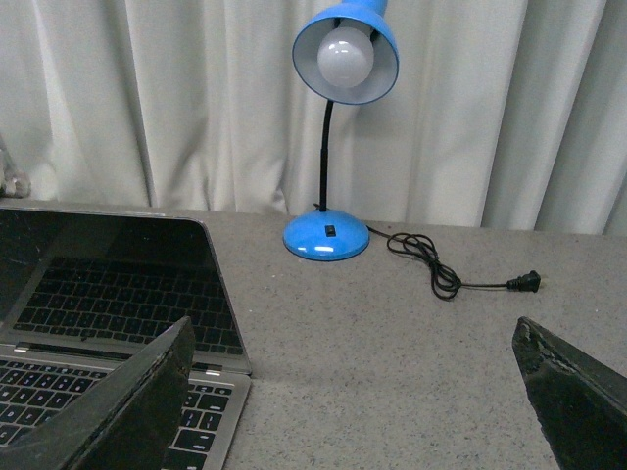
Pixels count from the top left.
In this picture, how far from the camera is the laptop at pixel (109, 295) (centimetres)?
33.7 centimetres

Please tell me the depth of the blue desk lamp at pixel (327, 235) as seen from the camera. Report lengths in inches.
23.5 inches

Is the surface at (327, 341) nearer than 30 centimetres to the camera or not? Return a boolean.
false

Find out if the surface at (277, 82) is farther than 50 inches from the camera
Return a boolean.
false

